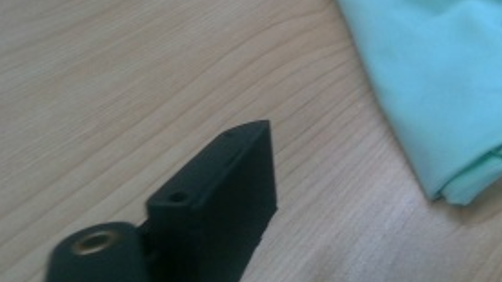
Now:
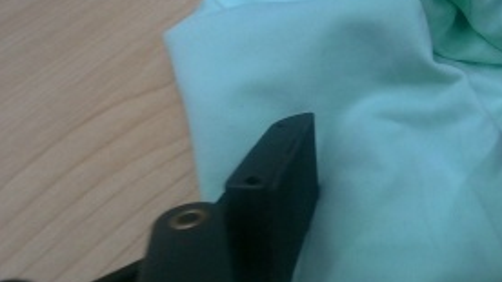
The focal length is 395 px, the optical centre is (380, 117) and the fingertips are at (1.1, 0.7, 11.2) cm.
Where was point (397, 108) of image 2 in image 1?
[501, 18]
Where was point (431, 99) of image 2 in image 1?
out of view
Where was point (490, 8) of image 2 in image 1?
out of view
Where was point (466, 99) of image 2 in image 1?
out of view
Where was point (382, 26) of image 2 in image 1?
out of view
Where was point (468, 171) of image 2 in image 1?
out of view
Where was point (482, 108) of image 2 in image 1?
out of view
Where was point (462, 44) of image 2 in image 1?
out of view
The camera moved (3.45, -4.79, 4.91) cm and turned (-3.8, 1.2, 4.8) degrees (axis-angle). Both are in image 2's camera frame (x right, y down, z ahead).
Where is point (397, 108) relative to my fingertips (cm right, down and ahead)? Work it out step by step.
In image 1: (501, 18)
Lens distortion: small
With the camera's turn undone = (501, 18) rotated by (3.8, -1.2, -4.8) degrees = (484, -19)
Shift in y = -19 - 108 = -127 px
Pixels from centre = -19 - 117 = -136 px
Depth = (focal length * move down - pixels from centre * move ahead) / shift = (395 * (-4.79) - (-136) * 4.91) / (-127) = (-1892.05 - (-667.76)) / (-127) = -1224.29 / (-127) = 9.6 cm
Right of the camera = (x - centre x) * depth / focal length = (397 - 380) * 9.6 / 395 = 0.4 cm
Down from the camera = (y - centre y) * depth / focal length = (108 - 117) * 9.6 / 395 = -0.2 cm
Offset = (right, down, depth) - fingertips = (0.4, -0.2, 9.6) - (1.1, 0.7, 11.2) = (-0.7, -0.9, -1.6) cm
Between the fingers? maybe
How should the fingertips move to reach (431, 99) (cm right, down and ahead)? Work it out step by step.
In image 1: out of view, so can't triangulate
Depth: about 9.2 cm
Right of the camera = (x - centre x) * depth / focal length = (431 - 380) * 9.2 / 395 = 1.2 cm
Down from the camera = (y - centre y) * depth / focal length = (99 - 117) * 9.2 / 395 = -0.4 cm
Offset = (right, down, depth) - fingertips = (1.2, -0.4, 9.2) - (1.1, 0.7, 11.2) = (0.1, -1.1, -2.0) cm
Between the fingers? maybe
